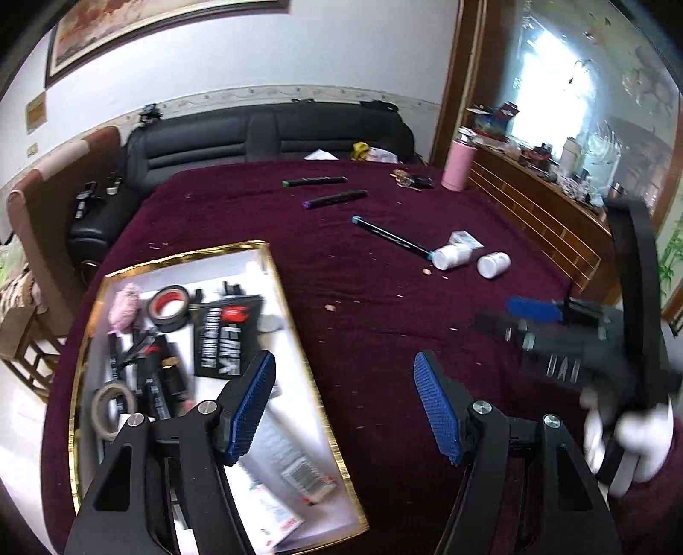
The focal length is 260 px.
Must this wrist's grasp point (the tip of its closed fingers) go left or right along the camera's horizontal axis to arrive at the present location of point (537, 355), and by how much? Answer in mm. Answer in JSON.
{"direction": "right", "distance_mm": 113}

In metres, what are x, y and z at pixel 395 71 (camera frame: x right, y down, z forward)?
(0.360, -1.479, 1.294)

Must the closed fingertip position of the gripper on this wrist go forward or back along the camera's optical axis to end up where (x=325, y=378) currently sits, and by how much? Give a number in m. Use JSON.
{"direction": "forward", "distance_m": 0.104}

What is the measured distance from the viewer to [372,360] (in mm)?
255

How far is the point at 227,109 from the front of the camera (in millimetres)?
1153

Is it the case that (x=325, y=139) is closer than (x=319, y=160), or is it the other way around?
(x=319, y=160)

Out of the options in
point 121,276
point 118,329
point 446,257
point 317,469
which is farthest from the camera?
point 446,257

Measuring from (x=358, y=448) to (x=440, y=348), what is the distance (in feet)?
0.476

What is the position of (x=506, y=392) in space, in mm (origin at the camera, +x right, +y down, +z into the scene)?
(183, 115, 234)

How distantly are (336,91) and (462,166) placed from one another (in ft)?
4.132

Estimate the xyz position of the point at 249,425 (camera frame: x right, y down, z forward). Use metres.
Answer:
(-0.032, 0.047, 0.077)

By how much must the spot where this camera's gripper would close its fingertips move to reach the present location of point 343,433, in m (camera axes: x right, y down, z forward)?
(0.002, 0.086, 0.067)

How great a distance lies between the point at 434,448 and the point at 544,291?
37.1 centimetres

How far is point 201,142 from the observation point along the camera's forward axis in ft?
3.691

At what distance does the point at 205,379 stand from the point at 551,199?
1224mm

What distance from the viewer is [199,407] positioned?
0.233ft

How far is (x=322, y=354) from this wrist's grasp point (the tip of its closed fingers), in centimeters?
12.9

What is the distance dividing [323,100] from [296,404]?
1.753 m

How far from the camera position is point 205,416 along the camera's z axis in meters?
0.067

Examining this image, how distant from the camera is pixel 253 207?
0.453m

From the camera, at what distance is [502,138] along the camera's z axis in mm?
1053

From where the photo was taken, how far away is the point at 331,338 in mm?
269

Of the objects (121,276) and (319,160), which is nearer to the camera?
(121,276)

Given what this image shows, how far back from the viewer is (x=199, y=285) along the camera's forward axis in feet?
0.947

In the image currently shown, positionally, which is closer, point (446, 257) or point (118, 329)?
point (118, 329)

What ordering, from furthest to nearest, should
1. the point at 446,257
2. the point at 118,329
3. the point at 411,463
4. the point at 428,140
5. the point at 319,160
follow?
the point at 428,140 → the point at 319,160 → the point at 446,257 → the point at 118,329 → the point at 411,463

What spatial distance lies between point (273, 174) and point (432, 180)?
0.437 meters
